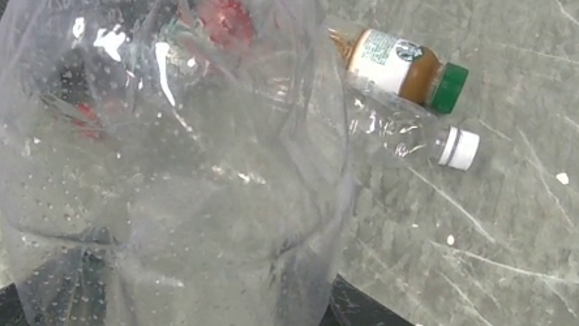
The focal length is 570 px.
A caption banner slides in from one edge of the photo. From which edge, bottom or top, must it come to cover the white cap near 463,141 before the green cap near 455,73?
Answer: Bottom.
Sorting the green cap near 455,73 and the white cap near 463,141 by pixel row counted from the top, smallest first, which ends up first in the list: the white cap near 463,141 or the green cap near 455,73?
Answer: The green cap.
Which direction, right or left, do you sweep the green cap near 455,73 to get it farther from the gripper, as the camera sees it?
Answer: Right.
